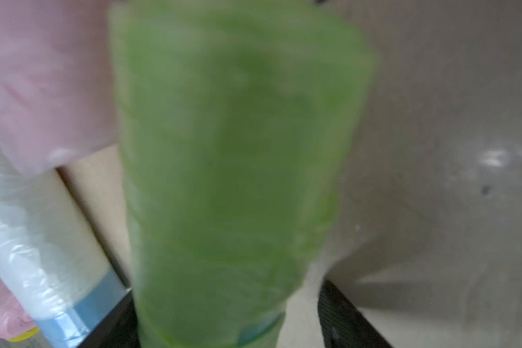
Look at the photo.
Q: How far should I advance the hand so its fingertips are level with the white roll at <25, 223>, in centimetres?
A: 2.5
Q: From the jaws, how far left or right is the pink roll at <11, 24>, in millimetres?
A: left 50
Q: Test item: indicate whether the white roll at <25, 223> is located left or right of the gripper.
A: left
